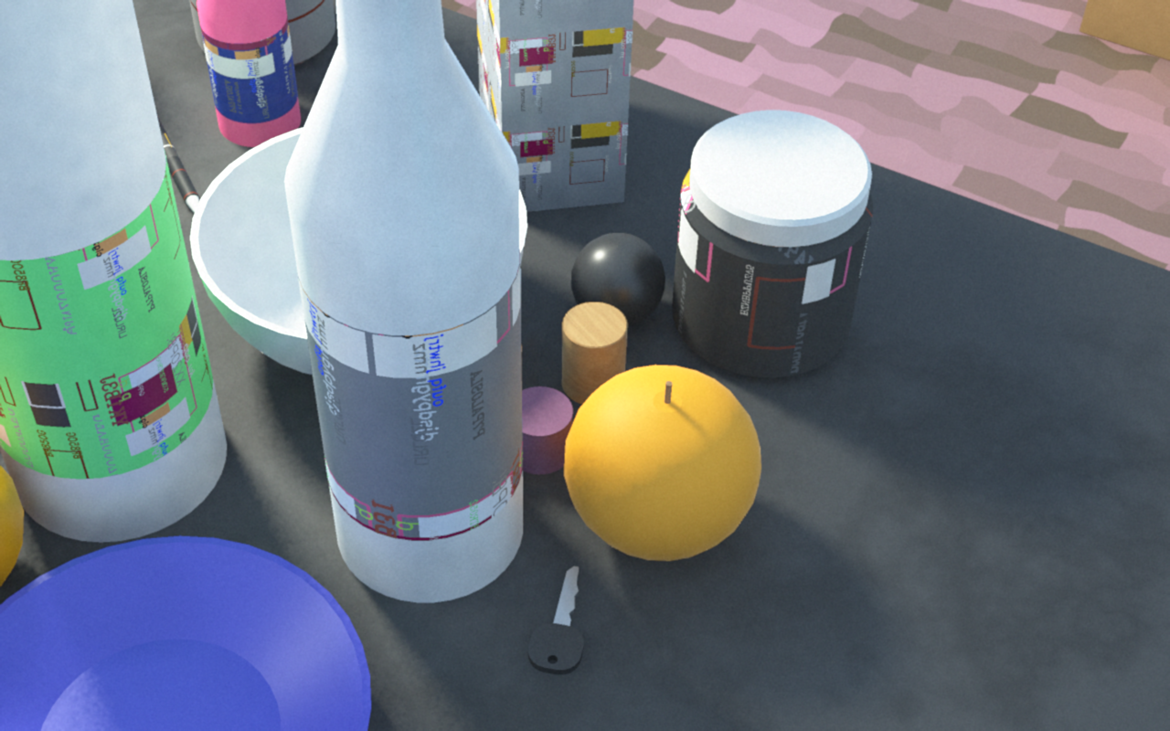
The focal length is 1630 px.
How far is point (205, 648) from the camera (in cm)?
62.1
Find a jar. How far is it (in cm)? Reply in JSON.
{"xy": [771, 243], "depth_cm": 66.8}
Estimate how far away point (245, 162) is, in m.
0.735
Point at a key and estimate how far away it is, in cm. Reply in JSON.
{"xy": [558, 635], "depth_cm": 62.9}
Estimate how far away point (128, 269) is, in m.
0.571
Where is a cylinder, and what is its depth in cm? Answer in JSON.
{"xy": [545, 429], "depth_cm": 67.3}
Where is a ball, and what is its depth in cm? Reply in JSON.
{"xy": [620, 275], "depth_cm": 71.8}
